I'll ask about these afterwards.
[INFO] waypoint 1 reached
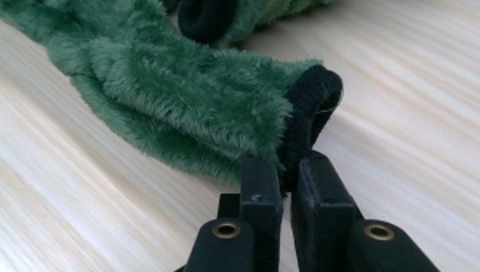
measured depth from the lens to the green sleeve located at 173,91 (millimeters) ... 104
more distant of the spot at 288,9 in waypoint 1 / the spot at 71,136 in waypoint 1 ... spot at 288,9 in waypoint 1
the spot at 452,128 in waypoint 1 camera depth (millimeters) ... 160
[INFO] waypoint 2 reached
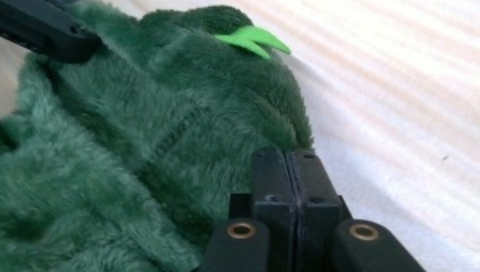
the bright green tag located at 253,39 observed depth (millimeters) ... 120
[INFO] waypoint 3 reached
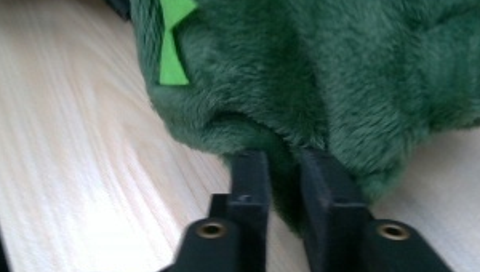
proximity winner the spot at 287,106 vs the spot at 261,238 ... spot at 261,238
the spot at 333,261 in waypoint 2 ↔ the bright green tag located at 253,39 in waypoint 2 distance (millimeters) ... 79
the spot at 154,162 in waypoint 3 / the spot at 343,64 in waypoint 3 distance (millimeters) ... 102
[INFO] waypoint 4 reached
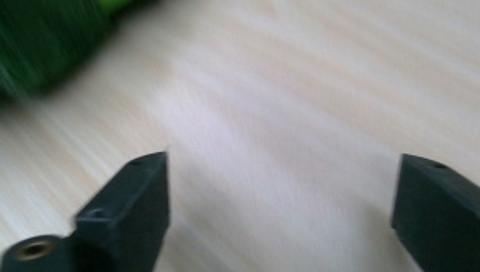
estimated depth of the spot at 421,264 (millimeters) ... 79
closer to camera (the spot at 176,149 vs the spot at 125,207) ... spot at 125,207
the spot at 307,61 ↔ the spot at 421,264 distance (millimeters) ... 91
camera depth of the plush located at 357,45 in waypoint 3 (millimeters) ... 94
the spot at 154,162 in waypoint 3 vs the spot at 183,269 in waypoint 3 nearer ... spot at 183,269 in waypoint 3
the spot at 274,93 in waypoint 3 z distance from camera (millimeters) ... 92
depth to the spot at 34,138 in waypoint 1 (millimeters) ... 160
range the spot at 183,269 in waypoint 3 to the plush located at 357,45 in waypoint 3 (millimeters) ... 73
